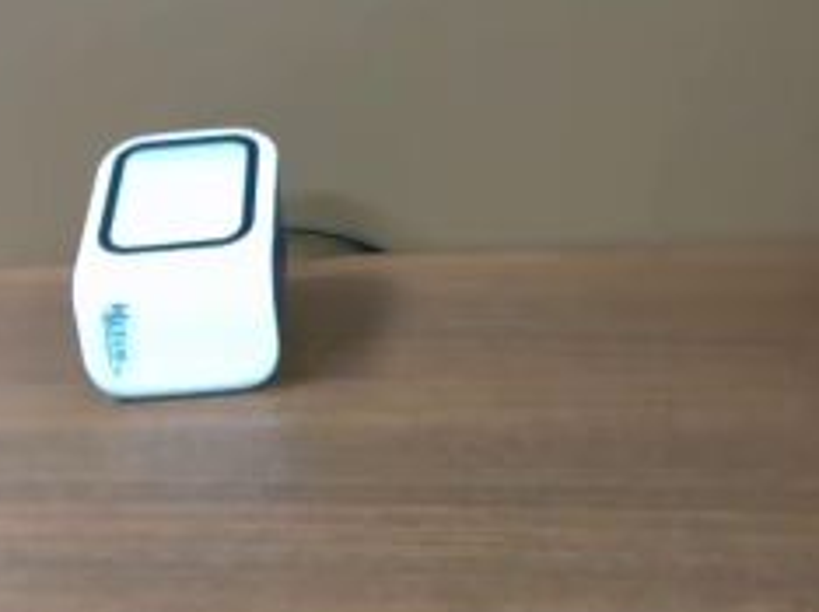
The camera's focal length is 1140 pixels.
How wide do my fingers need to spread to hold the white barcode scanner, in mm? 94 millimeters
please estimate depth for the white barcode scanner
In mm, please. 504 millimeters
